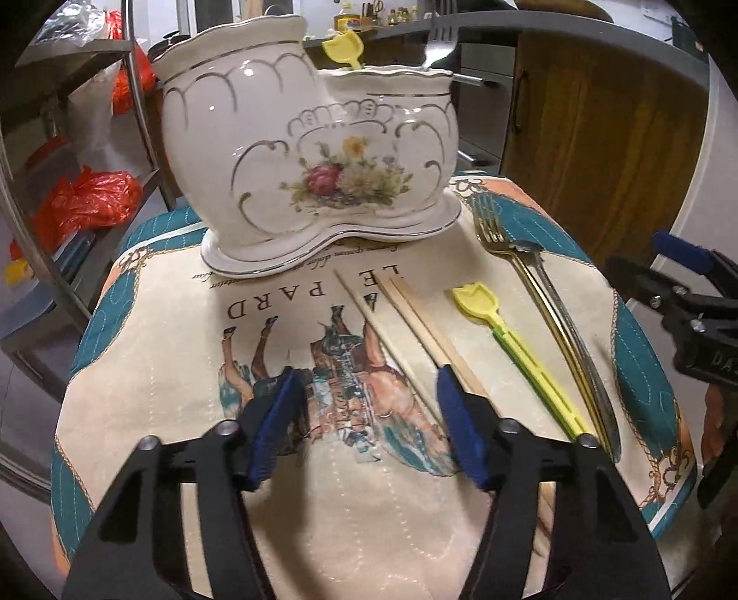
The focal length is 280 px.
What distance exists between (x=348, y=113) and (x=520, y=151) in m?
0.55

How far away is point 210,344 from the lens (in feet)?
0.47

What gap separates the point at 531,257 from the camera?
182mm

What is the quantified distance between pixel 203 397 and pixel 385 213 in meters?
0.14

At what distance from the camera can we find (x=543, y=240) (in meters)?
0.20

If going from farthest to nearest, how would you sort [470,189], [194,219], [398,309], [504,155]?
[504,155] → [470,189] → [194,219] → [398,309]

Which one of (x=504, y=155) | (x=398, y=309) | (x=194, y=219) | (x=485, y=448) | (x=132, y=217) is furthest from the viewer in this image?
(x=504, y=155)

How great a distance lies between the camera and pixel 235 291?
0.17 meters

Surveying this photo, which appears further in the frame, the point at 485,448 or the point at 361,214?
the point at 361,214

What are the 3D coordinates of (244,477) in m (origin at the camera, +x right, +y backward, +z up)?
(-0.031, -0.058, -0.045)

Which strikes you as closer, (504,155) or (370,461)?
(370,461)

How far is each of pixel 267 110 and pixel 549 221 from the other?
0.809ft

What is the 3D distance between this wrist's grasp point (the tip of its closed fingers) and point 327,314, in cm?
4.4

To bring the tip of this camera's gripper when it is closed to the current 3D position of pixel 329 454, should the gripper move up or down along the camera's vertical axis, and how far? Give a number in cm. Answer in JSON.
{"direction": "down", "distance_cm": 2.8}

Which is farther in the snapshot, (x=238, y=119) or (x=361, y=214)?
(x=361, y=214)

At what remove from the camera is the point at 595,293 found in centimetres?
15.7

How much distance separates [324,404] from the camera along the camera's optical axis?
0.397 feet

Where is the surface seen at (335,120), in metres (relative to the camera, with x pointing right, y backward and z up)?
(-0.014, -0.117, 0.088)

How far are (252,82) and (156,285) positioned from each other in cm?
16.7

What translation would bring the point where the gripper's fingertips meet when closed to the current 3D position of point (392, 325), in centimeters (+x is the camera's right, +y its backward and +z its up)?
(1.5, -2.0, 2.2)

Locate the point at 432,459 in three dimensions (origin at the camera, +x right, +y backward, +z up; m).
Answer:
(0.028, -0.102, -0.065)

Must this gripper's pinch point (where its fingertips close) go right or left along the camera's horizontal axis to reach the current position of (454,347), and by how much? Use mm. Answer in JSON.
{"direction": "right", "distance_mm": 45}

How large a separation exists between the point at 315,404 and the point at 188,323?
0.10 meters

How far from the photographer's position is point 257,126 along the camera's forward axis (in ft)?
0.32

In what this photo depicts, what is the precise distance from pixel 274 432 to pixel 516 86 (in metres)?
0.67

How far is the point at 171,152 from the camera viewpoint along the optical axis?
102 mm

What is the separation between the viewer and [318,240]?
165 mm
